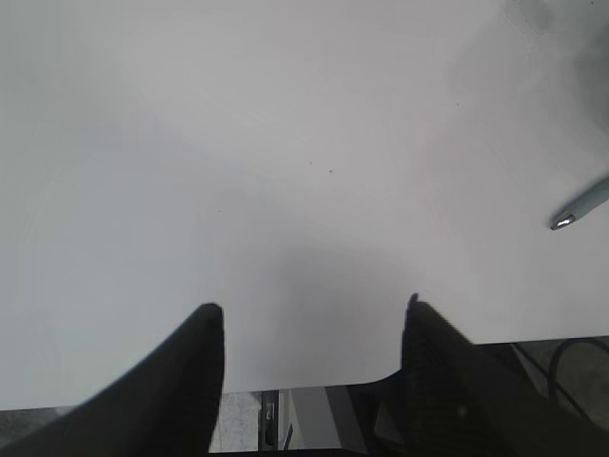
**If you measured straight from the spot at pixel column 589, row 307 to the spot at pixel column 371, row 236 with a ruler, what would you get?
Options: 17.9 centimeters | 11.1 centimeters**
17.9 centimeters

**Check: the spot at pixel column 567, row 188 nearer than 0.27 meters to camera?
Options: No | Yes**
No

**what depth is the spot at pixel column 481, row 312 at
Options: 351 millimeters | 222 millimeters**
351 millimeters

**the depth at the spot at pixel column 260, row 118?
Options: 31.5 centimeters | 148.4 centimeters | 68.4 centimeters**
31.5 centimeters

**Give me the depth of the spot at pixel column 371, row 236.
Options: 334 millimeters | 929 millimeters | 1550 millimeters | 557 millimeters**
334 millimeters

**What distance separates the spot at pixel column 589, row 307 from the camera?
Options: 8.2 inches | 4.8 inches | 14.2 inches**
14.2 inches

